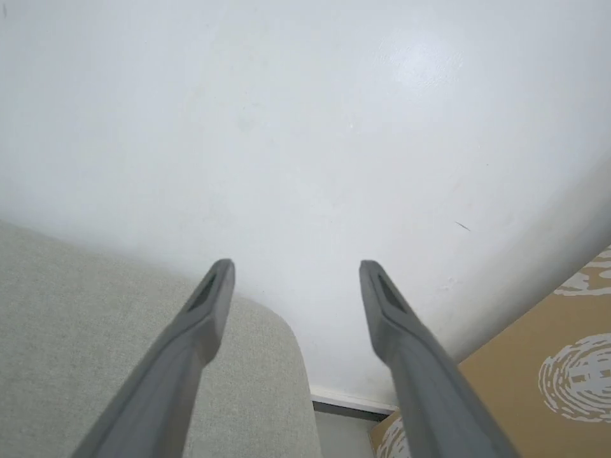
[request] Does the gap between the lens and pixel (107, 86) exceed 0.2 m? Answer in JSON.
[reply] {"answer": true}
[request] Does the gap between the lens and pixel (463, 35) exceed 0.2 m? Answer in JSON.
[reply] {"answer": true}
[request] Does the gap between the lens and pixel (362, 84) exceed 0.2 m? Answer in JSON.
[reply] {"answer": true}
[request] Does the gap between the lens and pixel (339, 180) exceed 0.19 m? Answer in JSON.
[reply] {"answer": true}
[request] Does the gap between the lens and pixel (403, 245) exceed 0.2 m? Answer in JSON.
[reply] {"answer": true}
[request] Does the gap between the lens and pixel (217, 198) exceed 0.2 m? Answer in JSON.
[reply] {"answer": true}
